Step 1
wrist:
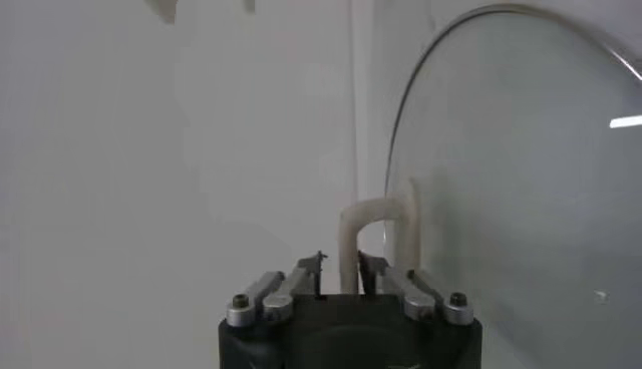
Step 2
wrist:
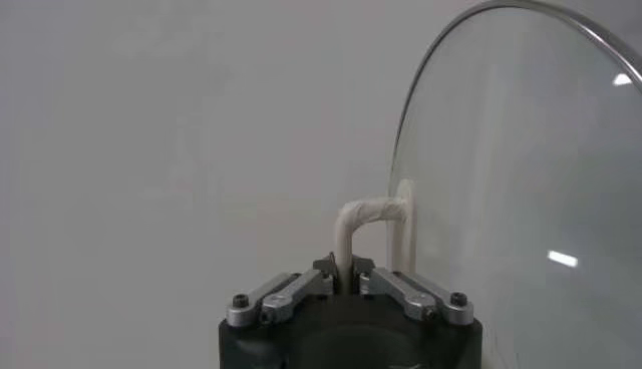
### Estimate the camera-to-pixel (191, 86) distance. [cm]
51.5 cm or so.

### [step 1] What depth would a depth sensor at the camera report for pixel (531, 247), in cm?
The depth is 13.7 cm.

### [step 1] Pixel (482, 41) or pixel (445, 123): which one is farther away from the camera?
Pixel (445, 123) is further away.

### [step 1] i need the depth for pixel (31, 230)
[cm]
The depth is 49.6 cm.

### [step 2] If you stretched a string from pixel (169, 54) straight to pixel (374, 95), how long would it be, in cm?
Looks like 32.4 cm.

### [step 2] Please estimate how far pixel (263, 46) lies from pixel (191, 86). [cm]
roughly 13.0 cm

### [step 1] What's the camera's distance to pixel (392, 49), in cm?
31.7 cm or so.

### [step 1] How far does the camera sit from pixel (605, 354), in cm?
Somewhere near 10.6 cm.

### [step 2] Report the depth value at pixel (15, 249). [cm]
Roughly 57.3 cm from the viewpoint.

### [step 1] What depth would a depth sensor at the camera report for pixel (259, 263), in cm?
Pixel (259, 263) sits about 54.1 cm away.

